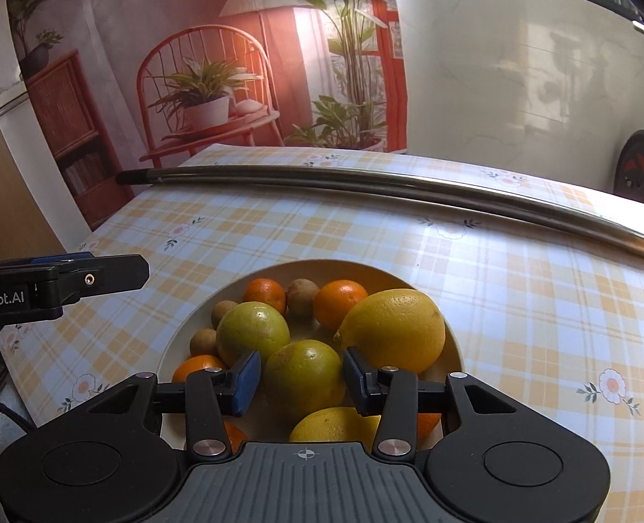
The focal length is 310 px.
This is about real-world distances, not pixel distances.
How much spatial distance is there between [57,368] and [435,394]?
1.115 ft

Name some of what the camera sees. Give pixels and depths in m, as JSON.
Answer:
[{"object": "bowl", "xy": [453, 341], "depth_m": 0.179}, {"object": "green citrus", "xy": [304, 375], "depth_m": 0.123}]

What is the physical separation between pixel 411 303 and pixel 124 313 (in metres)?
0.271

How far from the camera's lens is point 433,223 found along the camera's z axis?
31.8 centimetres

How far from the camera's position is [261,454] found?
54 millimetres

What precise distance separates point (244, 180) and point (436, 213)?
26.4 cm

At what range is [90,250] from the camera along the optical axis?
0.382 m

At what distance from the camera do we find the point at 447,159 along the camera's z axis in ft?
4.388

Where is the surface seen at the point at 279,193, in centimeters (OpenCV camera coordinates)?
(-5.5, -9.0, 40.7)

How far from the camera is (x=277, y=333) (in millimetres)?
187

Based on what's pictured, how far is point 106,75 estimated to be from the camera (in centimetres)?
64.1

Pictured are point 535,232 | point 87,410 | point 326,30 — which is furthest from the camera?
point 326,30

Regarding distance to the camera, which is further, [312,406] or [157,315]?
[157,315]

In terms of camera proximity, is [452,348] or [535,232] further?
[535,232]

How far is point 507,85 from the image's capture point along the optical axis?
99.2 cm

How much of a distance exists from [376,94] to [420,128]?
373 millimetres

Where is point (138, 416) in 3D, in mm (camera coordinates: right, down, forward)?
(-43, 36, 59)

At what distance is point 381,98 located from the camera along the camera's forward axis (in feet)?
3.366
